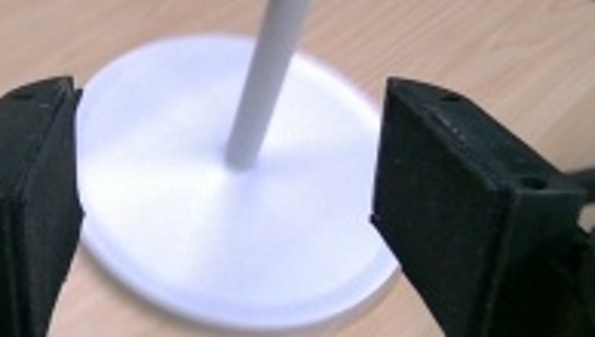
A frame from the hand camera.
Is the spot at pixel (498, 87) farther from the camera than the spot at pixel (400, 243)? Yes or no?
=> Yes
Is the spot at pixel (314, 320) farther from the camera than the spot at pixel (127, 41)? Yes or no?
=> No
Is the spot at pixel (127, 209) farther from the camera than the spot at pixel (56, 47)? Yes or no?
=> No
